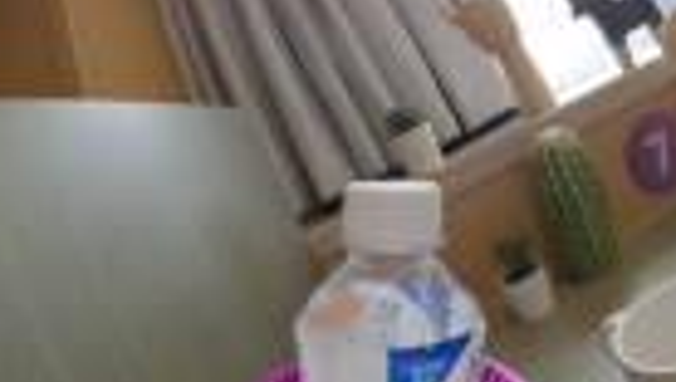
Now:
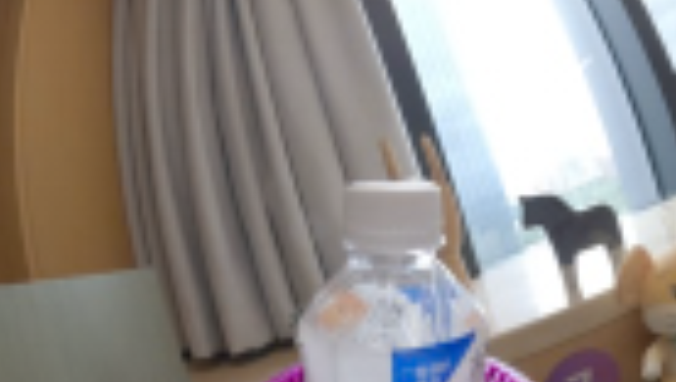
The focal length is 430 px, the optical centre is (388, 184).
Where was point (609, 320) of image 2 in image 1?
[670, 81]
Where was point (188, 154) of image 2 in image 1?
[250, 33]
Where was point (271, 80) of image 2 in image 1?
out of view
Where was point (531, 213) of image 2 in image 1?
[578, 4]
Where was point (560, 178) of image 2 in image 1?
hidden
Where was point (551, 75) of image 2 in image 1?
out of view
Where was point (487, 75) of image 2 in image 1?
out of view
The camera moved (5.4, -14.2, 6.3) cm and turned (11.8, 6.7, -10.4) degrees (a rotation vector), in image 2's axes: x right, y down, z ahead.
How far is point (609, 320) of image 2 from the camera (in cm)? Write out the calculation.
Match in image 1: (670, 81)
Lens distortion: too large to triangulate
Depth by eye ≈ 48.2 cm
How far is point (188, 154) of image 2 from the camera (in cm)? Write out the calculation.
Match in image 1: (250, 33)
Lens distortion: too large to triangulate
Depth by eye ≈ 78.6 cm
